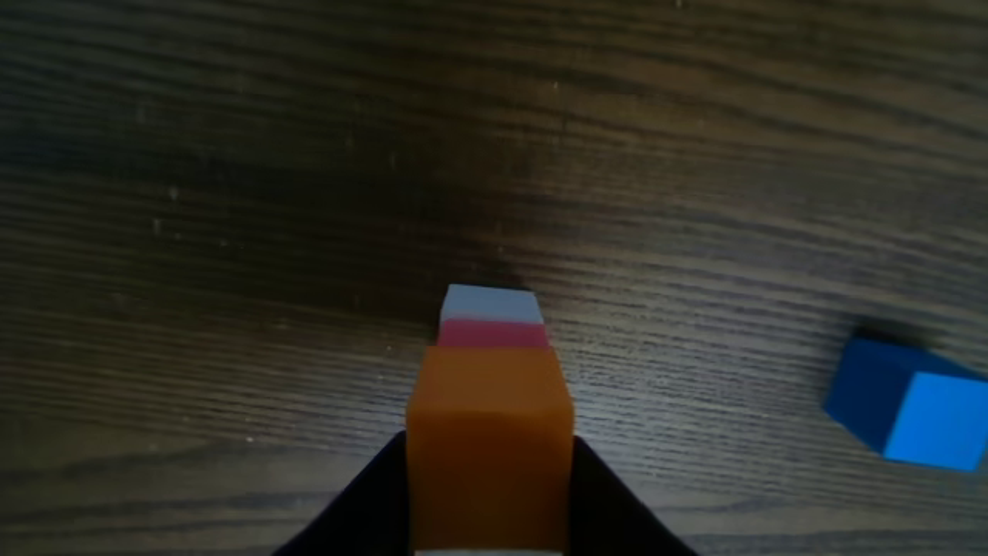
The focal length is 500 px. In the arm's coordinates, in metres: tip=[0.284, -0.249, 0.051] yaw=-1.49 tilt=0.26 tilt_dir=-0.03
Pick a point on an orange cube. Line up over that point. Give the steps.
Orange cube: pixel (490, 440)
Spot straight below the gripper: (485, 463)
Offset right in the picture ≈ 0.000 m
Offset up in the picture ≈ 0.013 m
Picture right, in the arm's axes = (cos(yaw), sin(yaw)) = (cos(-1.49), sin(-1.49)) = (0.081, -0.997)
Picture up, in the arm's axes = (-sin(yaw), cos(yaw)) = (0.997, 0.081)
Move = offset right × picture right + offset up × picture up = 0.000 × (0.081, -0.997) + 0.013 × (0.997, 0.081) = (0.013, 0.001) m
New position = tip + move = (0.284, -0.249) + (0.013, 0.001) = (0.297, -0.248) m
Length of the move = √(0.013² + 0.001²) = 0.013 m
Lined up to begin with (within 0.02 m)? 0.013 < 0.02, so yes
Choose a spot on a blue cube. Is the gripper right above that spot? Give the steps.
Blue cube: pixel (911, 405)
Spot straight below the gripper: (485, 463)
Offset right in the picture ≈ 0.113 m
Offset up in the picture ≈ -0.001 m
Picture right, in the arm's axes = (cos(yaw), sin(yaw)) = (cos(-1.49), sin(-1.49)) = (0.081, -0.997)
Picture up, in the arm's axes = (-sin(yaw), cos(yaw)) = (0.997, 0.081)
Move = offset right × picture right + offset up × picture up = 0.113 × (0.081, -0.997) + (-0.001) × (0.997, 0.081) = (0.008, -0.113) m
New position = tip + move = (0.284, -0.249) + (0.008, -0.113) = (0.292, -0.362) m
Length of the move = √(0.008² + (-0.113)²) = 0.113 m
Lined up (within 0.02 m)? 0.113 ≥ 0.02, so no
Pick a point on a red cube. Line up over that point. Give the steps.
Red cube: pixel (494, 334)
Spot straight below the gripper: (485, 463)
Offset right in the picture ≈ 0.002 m
Offset up in the picture ≈ 0.020 m
Picture right, in the arm's axes = (cos(yaw), sin(yaw)) = (cos(-1.49), sin(-1.49)) = (0.081, -0.997)
Picture up, in the arm's axes = (-sin(yaw), cos(yaw)) = (0.997, 0.081)
Move = offset right × picture right + offset up × picture up = 0.002 × (0.081, -0.997) + 0.020 × (0.997, 0.081) = (0.020, 0.000) m
New position = tip + move = (0.284, -0.249) + (0.020, 0.000) = (0.304, -0.249) m
Length of the move = √(0.020² + 0.000²) = 0.02000 m
Lined up to begin with (within 0.02 m)? 0.02000 ≥ 0.02, so no
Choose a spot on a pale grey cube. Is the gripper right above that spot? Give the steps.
Pale grey cube: pixel (494, 303)
Spot straight below the gripper: (485, 463)
Offset right in the picture ≈ 0.002 m
Offset up in the picture ≈ 0.021 m
Picture right, in the arm's axes = (cos(yaw), sin(yaw)) = (cos(-1.49), sin(-1.49)) = (0.081, -0.997)
Picture up, in the arm's axes = (-sin(yaw), cos(yaw)) = (0.997, 0.081)
Move = offset right × picture right + offset up × picture up = 0.002 × (0.081, -0.997) + 0.021 × (0.997, 0.081) = (0.021, 0.000) m
New position = tip + move = (0.284, -0.249) + (0.021, 0.000) = (0.305, -0.249) m
Length of the move = √(0.021² + 0.000²) = 0.021 m
Lined up (within 0.02 m)? 0.021 ≥ 0.02, so no
